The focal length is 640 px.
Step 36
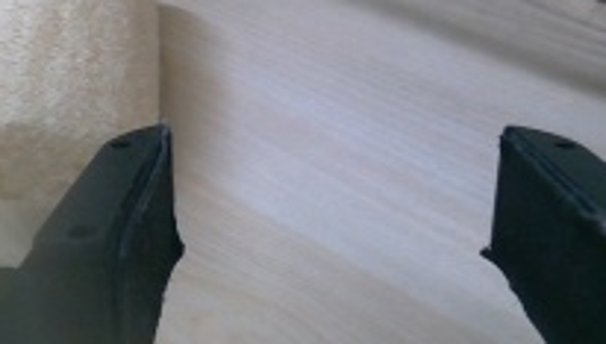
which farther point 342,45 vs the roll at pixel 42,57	Point 342,45.
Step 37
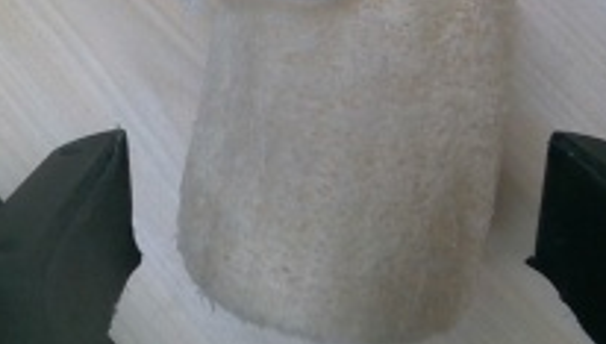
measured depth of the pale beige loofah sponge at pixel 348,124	4 inches.
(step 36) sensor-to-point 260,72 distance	8 inches.
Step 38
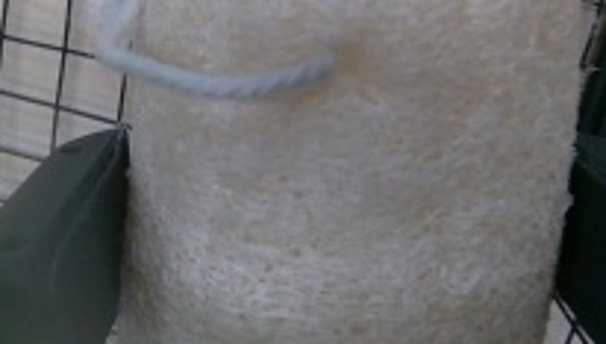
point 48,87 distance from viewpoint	5 inches.
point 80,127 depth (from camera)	5 inches.
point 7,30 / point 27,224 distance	3 inches.
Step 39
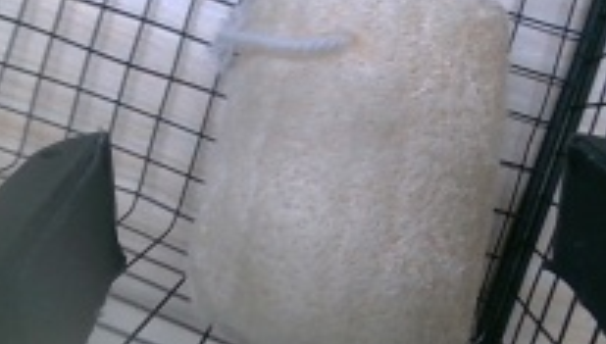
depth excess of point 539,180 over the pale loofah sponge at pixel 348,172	2 inches.
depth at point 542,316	7 inches.
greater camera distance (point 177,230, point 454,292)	Point 177,230.
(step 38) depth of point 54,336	3 inches.
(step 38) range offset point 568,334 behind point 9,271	3 inches.
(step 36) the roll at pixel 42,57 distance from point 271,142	3 inches.
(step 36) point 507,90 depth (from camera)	7 inches.
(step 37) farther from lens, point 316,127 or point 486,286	Point 486,286.
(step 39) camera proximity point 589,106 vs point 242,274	Point 242,274.
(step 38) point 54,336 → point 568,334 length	5 inches.
